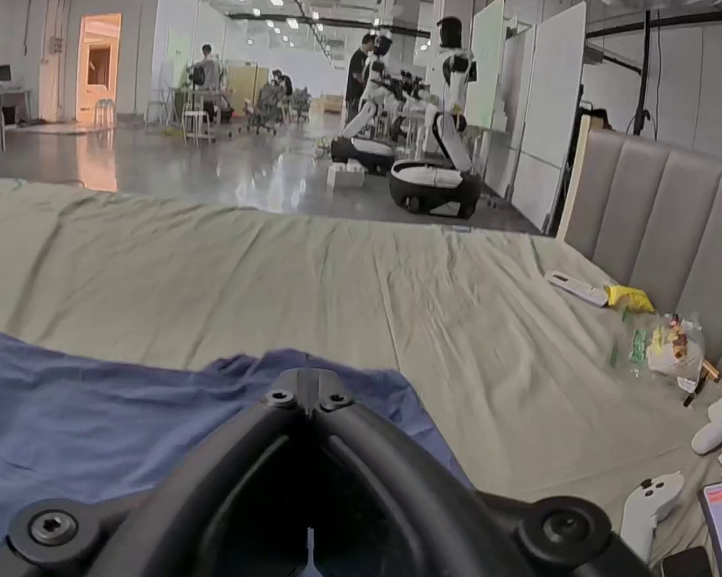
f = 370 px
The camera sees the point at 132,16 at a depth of 468 centimeters.
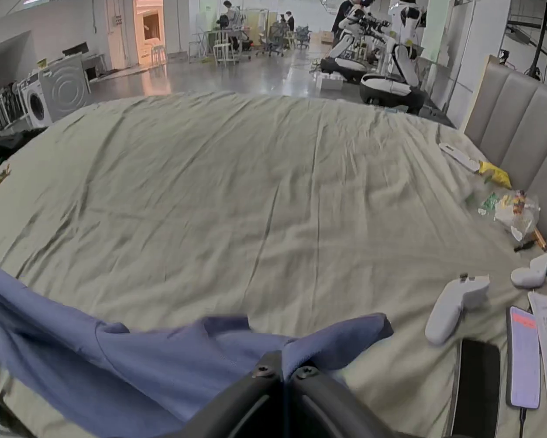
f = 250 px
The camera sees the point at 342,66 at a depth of 321 centimeters.
